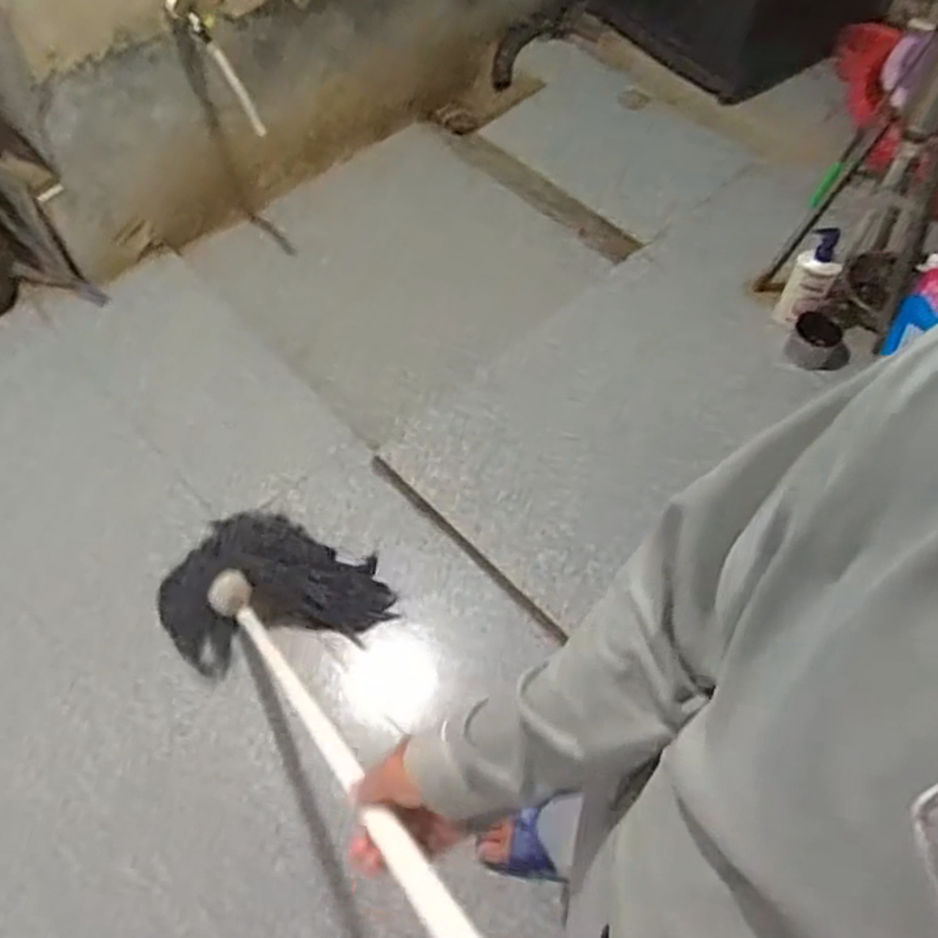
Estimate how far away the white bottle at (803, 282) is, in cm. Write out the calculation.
Edge pixels: (839, 229), (781, 324)
True size: about 23.4 cm
Apparent size = sqrt((839 - 781)^2 + (324 - 229)^2) = 111 px
Focal length: about 850 px
Depth = focal length * true size / apparent size = 850 * 23.4 / 111 = 179.2 cm
